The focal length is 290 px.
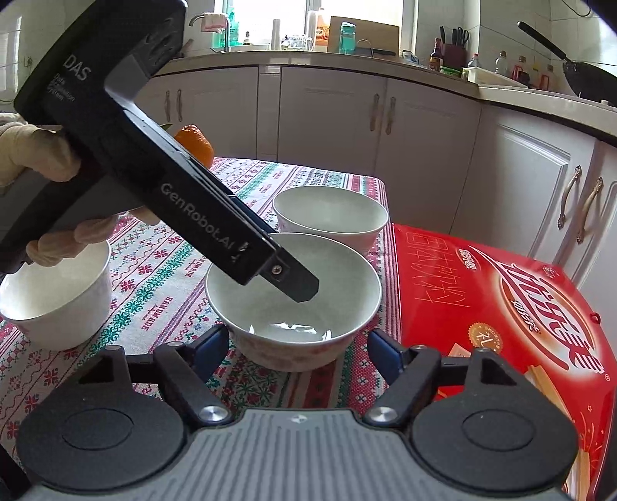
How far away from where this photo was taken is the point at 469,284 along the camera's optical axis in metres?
0.286

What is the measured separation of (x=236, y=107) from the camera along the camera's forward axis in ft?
3.203

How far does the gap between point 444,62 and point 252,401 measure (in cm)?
153.1

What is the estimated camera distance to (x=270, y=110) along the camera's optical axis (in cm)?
97.0

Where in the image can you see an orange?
(195, 145)

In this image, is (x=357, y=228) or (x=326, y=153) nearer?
(x=357, y=228)

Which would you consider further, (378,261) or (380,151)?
(380,151)

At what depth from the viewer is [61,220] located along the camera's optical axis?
111 millimetres

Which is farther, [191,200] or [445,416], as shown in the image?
[191,200]

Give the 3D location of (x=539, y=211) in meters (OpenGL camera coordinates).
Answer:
(0.574, 0.128, -0.499)

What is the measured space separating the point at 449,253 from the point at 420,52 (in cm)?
135.4

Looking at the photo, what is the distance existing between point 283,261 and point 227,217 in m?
0.046

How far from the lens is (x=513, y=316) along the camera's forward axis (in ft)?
0.801

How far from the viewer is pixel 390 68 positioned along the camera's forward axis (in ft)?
2.559

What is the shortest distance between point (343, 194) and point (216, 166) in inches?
12.52

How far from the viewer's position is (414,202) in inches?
42.48

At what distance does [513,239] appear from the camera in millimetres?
621

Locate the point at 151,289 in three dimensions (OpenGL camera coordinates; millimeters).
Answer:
(-132, -22, -232)
